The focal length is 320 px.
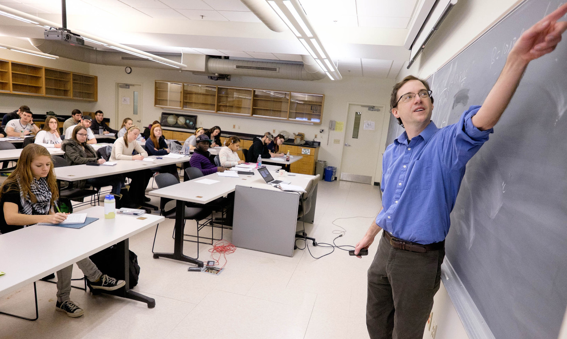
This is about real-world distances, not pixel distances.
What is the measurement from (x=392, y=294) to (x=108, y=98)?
37.5ft

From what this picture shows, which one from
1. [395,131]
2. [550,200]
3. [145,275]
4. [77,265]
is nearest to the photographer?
[550,200]

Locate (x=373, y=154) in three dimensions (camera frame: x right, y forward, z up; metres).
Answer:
(2.62, 9.33, 0.44)

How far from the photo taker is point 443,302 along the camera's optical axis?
1.77m

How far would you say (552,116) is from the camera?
3.01 ft

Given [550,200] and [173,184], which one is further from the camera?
[173,184]

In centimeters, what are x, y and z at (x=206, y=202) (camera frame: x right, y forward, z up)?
(-75, 313, -32)

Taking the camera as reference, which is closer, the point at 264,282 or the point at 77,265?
the point at 77,265

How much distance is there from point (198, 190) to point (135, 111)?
8.20 meters

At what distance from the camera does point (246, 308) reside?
2.70 meters

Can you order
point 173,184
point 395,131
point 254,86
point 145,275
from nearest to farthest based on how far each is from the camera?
point 145,275, point 173,184, point 395,131, point 254,86

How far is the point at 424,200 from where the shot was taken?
1300 millimetres

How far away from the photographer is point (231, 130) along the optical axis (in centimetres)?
988

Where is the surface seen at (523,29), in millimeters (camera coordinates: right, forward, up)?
(896, 1197, 521)

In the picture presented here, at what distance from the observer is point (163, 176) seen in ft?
12.5

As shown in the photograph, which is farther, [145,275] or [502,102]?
[145,275]

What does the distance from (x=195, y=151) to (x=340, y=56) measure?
321cm

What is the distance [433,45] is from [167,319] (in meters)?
3.95

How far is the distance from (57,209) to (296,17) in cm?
257

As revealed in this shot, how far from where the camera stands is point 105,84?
1056 centimetres

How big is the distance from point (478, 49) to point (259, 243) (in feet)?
9.68

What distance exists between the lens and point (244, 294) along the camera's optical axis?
2.90 meters

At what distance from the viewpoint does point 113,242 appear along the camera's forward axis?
2.04 metres
